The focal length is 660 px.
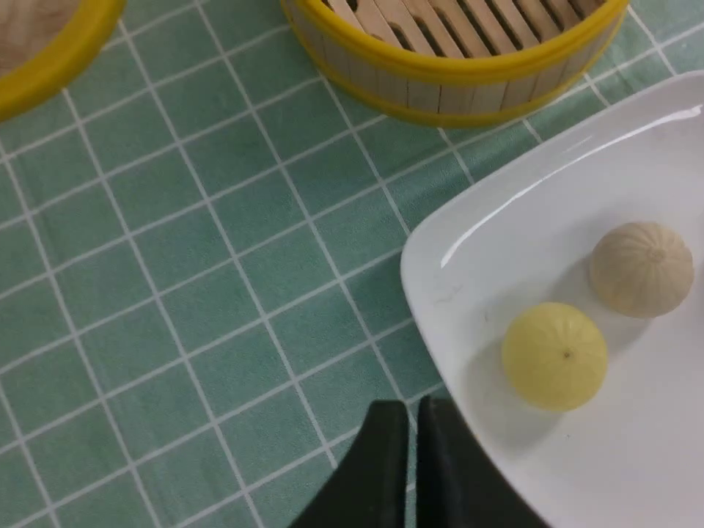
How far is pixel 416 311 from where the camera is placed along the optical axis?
1.155 feet

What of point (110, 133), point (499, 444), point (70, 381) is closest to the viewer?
point (499, 444)

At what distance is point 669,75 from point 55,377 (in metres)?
0.40

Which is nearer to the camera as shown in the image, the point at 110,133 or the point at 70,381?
the point at 70,381

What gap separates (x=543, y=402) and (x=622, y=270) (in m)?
0.08

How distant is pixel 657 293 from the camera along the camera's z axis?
13.02 inches

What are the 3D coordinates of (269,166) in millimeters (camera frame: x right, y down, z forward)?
(-49, -59, 400)

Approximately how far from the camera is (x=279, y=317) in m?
0.38

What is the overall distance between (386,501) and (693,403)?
0.33 m

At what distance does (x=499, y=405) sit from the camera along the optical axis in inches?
13.94

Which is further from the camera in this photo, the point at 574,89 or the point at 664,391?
the point at 574,89

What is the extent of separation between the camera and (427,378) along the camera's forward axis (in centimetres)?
36.6

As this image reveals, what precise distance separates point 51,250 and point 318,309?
158 millimetres

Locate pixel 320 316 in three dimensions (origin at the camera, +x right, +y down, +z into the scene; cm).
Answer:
(-1.8, 3.0, 37.8)

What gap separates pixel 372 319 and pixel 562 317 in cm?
10.5

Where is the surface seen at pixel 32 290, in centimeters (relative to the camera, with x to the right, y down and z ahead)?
(-18.1, 1.5, 39.0)

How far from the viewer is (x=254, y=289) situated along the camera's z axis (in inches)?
15.08

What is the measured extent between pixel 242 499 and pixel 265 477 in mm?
16

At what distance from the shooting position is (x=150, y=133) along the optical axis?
0.41 m

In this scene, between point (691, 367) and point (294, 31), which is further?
point (294, 31)

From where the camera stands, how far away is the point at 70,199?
1.316 ft

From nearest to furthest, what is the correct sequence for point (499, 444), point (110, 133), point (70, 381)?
point (499, 444), point (70, 381), point (110, 133)

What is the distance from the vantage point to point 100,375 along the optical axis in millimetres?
376
